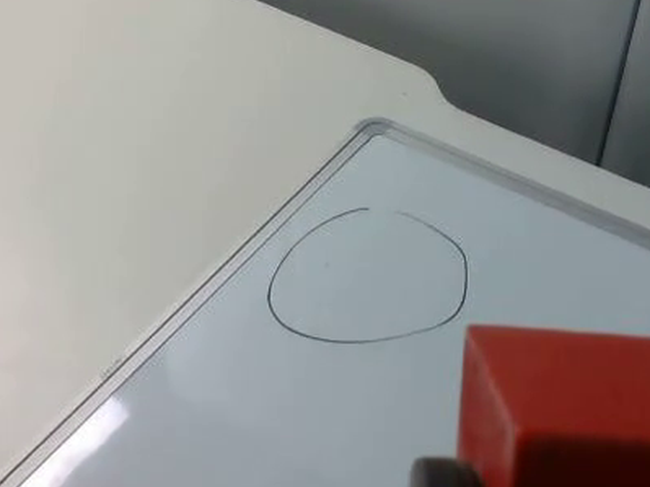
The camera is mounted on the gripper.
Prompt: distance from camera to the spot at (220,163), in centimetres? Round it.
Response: 77 cm

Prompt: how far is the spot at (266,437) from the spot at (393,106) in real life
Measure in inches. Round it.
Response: 13 in

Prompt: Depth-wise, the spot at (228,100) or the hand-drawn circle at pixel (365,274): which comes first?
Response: the hand-drawn circle at pixel (365,274)

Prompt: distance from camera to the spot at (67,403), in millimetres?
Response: 614 mm

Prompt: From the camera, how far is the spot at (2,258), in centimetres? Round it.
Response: 70 cm

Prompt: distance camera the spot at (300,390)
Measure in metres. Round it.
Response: 0.61 m

